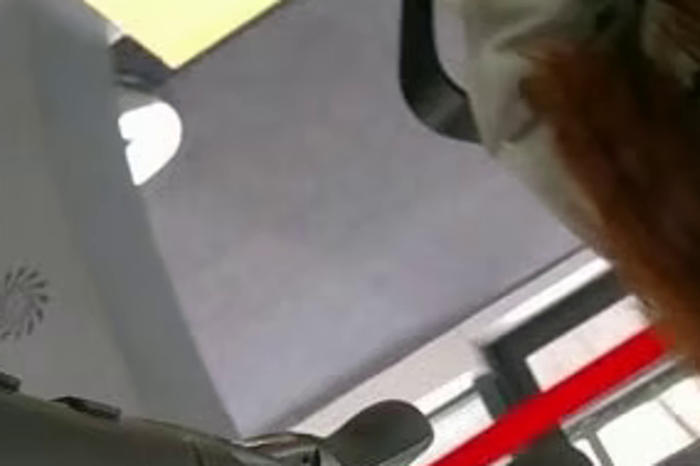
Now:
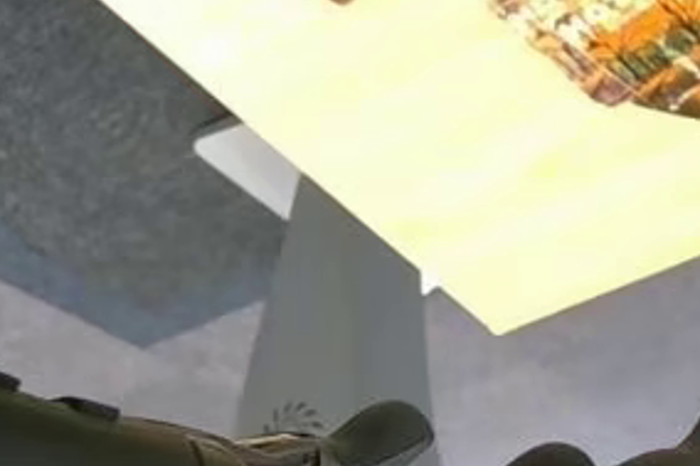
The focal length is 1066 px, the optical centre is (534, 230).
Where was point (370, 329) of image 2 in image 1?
[79, 188]
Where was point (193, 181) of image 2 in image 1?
out of view
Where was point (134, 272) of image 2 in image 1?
out of view
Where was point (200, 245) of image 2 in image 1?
out of view
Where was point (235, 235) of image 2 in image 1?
out of view
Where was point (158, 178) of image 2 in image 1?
out of view
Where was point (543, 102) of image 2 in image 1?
out of view
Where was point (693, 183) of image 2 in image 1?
out of view
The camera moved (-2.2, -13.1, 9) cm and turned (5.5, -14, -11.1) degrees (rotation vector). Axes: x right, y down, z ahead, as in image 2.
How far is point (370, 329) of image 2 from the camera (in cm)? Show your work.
Match in image 1: (79, 188)
Lens distortion: small
Without the rotation = (79, 188) rotated by (-5.5, 14, 11.1) degrees = (368, 233)
Disparity in y = 233 - 329 = -96 px
Pixels from centre = 233 - 230 = 3 px
Depth = (focal length * move down - pixels from centre * move ahead) / disparity = (1066 * (-13.1) - 3 * 9) / (-96) = (-13964.6 - 27) / (-96) = -13991.6 / (-96) = 145.7 cm
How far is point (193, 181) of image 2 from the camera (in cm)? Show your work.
Match in image 1: out of view, so can't triangulate
Estimated depth: about 176.3 cm
